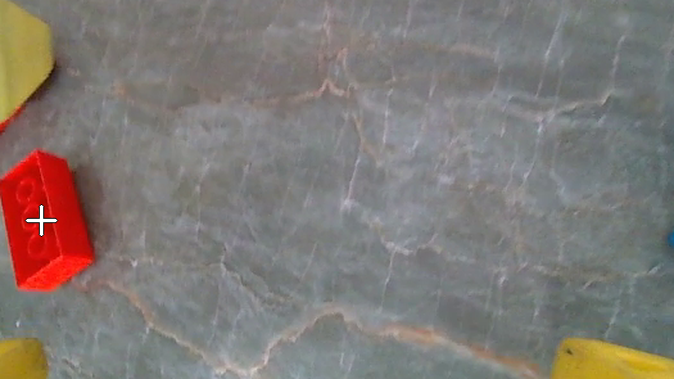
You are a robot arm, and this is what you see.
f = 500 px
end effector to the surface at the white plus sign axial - 14.0 cm.
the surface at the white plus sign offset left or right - 12.5 cm left.
